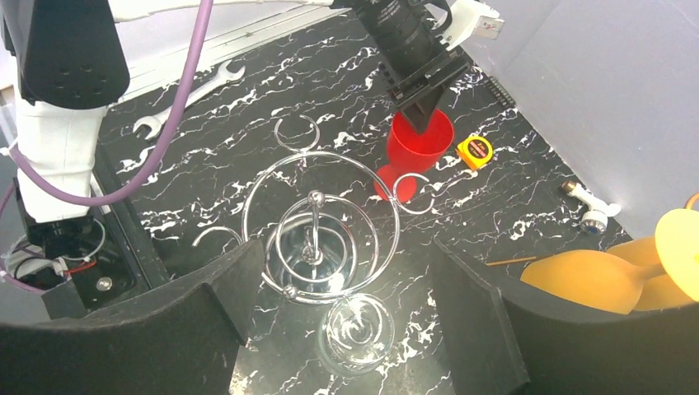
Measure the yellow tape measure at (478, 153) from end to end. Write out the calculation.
Actual span ≈ 5.7 cm
Edges: (465, 139), (486, 163)
Span in the image = √((486 − 465)² + (163 − 139)²) = 32 px
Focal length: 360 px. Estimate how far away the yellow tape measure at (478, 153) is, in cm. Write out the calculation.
Depth = focal length × actual span / span in the image = 360 × 5.7 / 32 = 64.1 cm
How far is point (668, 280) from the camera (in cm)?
27.7
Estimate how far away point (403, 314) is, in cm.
54.8
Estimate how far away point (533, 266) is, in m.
0.40
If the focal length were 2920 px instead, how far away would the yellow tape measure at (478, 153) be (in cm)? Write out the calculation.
Depth = focal length × actual span / span in the image = 2920 × 5.7 / 32 = 520.1 cm
